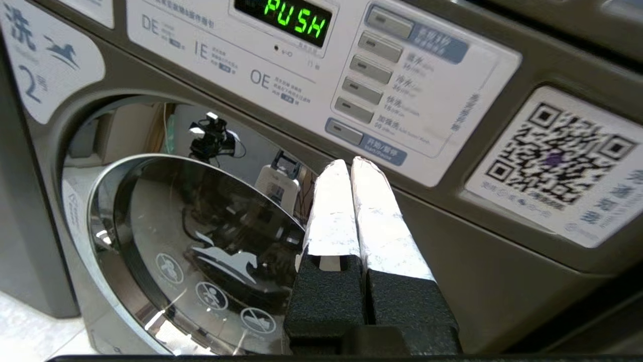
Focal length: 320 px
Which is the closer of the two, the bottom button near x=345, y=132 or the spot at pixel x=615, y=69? It looks like the spot at pixel x=615, y=69 is nearer.
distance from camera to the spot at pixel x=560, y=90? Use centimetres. Its depth is about 18.7 centimetres.
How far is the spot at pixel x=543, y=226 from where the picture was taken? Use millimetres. I'd estimate 236 millimetres.
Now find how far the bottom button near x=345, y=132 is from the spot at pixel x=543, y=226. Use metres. About 0.160 metres, straight-line.
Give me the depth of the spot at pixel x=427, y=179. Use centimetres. Its depth is about 24.4 centimetres.
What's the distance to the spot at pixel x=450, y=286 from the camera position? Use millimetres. Roughly 300 millimetres.
